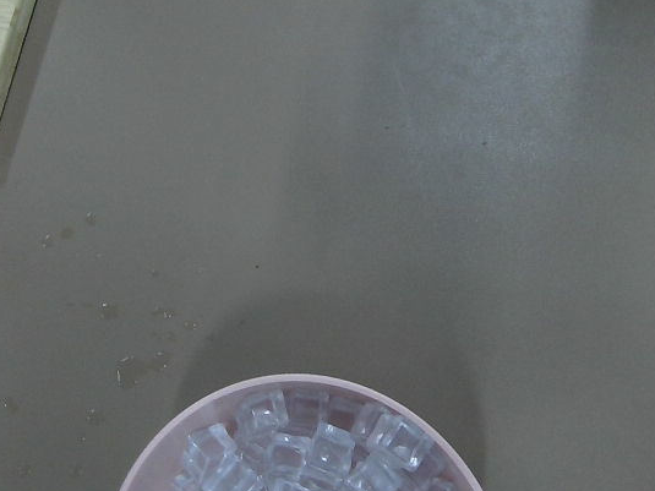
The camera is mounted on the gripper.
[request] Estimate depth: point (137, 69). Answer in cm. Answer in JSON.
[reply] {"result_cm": 43.1}
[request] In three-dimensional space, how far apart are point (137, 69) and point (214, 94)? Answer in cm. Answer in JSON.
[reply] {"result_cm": 6.6}
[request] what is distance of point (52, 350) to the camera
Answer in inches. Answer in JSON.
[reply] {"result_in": 16.1}
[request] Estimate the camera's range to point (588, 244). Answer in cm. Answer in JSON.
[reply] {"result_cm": 35.5}
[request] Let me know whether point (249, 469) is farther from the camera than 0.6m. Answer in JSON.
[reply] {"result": false}
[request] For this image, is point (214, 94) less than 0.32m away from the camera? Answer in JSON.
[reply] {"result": false}
